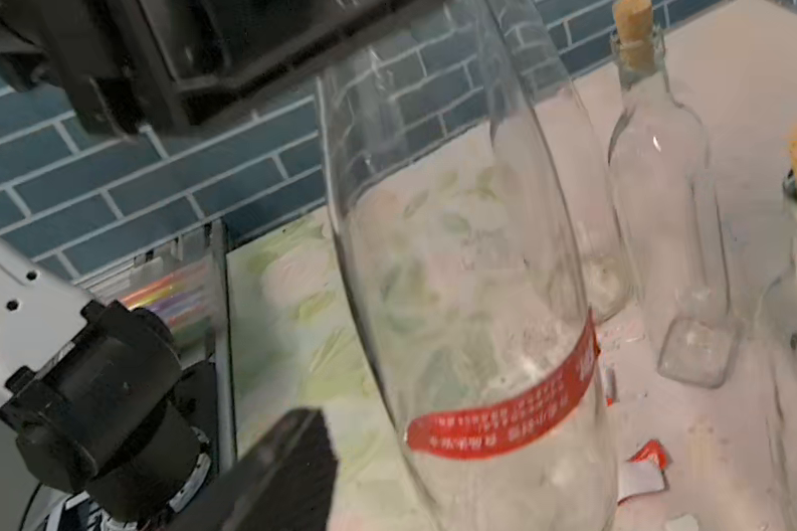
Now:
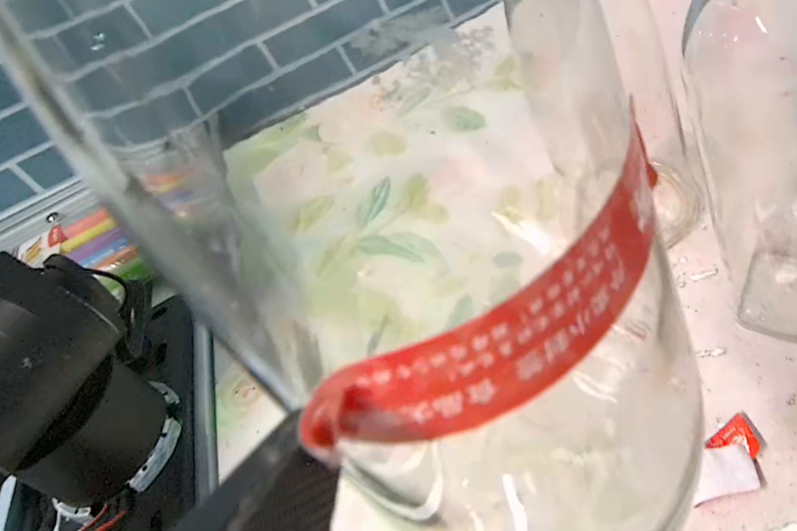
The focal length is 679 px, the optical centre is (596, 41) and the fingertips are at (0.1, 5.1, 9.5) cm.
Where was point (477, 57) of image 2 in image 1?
[463, 167]
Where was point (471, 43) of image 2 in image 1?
[459, 154]
